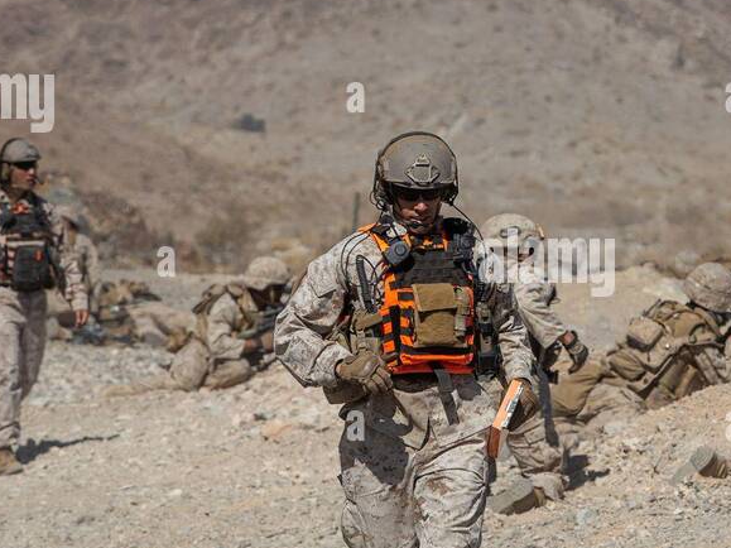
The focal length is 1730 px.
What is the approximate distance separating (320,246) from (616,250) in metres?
4.57

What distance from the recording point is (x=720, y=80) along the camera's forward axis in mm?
52990

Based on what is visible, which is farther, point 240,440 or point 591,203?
point 591,203

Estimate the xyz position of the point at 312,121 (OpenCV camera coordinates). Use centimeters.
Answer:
(-141, -412, 4747)

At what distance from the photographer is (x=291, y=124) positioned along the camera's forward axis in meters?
47.6

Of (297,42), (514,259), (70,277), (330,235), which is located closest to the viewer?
(514,259)

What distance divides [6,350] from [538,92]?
125 ft

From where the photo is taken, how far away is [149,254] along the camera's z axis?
25.8 meters

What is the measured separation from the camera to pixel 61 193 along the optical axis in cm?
2304

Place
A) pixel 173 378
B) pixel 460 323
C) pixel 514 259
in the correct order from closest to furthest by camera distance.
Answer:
pixel 460 323, pixel 514 259, pixel 173 378

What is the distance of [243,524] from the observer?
32.4 feet

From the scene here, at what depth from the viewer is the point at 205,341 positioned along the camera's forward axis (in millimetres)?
13560

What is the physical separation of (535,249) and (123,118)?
125ft

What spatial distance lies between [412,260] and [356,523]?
824mm

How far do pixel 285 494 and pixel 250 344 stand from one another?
3.06m

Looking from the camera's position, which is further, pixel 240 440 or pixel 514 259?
pixel 240 440

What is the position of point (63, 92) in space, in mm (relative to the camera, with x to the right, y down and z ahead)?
(-8332, -5024, 49482)

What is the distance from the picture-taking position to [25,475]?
11.1 meters

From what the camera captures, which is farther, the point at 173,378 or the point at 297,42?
the point at 297,42

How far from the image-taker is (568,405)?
10.5 metres

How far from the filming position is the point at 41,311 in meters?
11.3

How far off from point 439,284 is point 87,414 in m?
8.58

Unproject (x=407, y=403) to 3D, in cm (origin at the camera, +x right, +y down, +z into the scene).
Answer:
(13, 40, 531)
